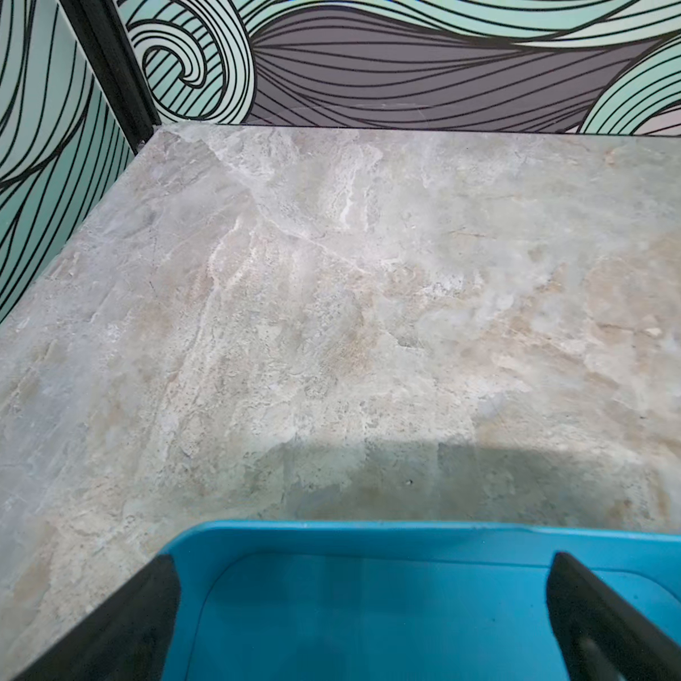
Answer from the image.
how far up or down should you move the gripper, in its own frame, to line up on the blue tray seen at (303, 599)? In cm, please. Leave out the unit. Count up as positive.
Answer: -5.8
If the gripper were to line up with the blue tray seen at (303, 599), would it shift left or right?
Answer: left
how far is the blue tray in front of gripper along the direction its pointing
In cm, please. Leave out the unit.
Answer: 3.1
